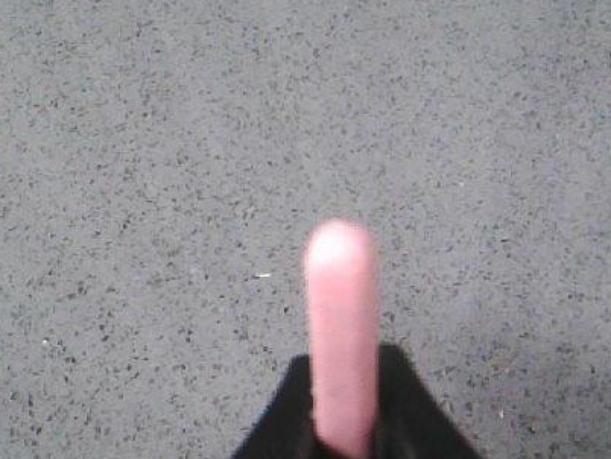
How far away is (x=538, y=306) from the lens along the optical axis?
0.296 m

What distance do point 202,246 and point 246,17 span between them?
134mm

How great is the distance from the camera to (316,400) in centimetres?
8.8

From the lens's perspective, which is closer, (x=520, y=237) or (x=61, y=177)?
(x=520, y=237)

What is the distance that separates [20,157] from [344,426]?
30.8 centimetres

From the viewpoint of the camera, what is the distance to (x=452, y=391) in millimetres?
284

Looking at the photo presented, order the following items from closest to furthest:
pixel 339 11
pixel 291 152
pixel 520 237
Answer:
pixel 520 237, pixel 291 152, pixel 339 11

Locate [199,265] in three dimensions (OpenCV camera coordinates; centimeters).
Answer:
(-4.5, 1.5, 32.0)

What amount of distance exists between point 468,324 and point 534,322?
0.026 meters

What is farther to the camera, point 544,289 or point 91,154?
point 91,154

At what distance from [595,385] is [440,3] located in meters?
0.205

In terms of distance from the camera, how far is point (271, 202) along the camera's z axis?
331 mm

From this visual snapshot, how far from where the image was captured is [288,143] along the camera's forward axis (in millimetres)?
346

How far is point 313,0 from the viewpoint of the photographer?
0.389m

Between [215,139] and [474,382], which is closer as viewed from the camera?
[474,382]

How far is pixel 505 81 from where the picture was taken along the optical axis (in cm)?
35.1

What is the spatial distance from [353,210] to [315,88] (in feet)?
0.233

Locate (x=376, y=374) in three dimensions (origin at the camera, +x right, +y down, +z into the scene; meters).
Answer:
(0.008, 0.017, 0.088)

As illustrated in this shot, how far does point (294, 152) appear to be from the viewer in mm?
343

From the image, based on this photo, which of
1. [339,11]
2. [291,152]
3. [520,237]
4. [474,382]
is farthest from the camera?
[339,11]

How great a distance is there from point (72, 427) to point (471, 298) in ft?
0.532

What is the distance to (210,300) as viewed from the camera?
312mm

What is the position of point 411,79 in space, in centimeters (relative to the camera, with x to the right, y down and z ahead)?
(5.1, -7.2, 35.7)
